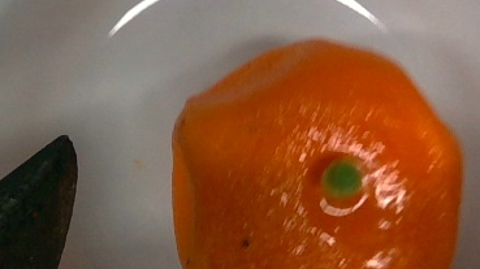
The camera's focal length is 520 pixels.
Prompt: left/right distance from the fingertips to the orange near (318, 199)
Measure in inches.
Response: 0.2 inches to the right

